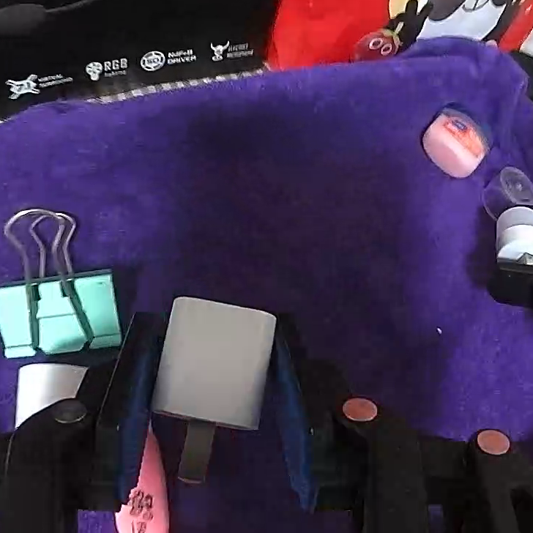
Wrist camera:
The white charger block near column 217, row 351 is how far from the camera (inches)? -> Roughly 4.0 in from the viewpoint.
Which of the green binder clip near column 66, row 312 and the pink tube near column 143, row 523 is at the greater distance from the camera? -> The green binder clip is more distant.
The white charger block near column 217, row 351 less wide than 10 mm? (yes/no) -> no
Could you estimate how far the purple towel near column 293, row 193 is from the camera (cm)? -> The depth is 19.1 cm.
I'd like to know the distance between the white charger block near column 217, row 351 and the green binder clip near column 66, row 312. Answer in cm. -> Roughly 6.0 cm in a straight line.
